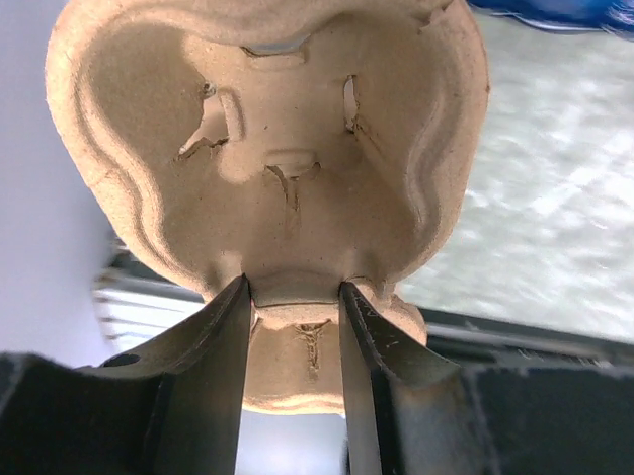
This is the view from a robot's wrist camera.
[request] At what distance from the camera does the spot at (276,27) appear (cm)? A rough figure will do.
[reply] Approximately 9 cm
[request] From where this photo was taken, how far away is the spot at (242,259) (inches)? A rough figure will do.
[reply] Approximately 6 in
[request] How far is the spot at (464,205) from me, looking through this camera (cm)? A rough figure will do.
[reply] Approximately 29 cm
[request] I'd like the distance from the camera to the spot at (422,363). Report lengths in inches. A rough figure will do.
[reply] Approximately 3 in
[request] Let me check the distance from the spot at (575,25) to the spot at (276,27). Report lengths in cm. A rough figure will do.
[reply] Approximately 17 cm
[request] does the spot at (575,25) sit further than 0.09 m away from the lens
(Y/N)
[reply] Y
